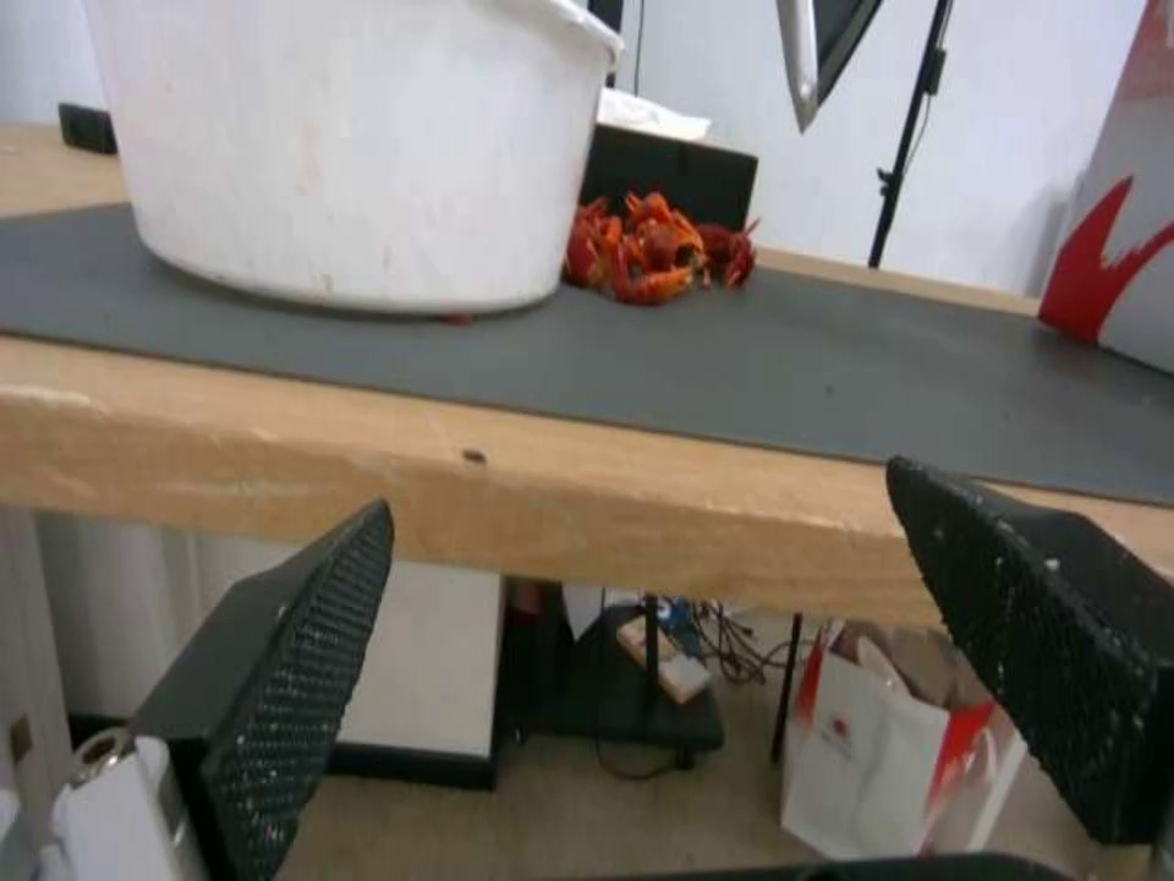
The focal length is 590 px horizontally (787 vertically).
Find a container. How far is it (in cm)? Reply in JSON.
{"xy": [365, 154], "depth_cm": 19.2}
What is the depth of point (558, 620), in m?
1.230
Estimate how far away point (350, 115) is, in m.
0.186
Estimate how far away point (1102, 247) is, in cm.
46.5
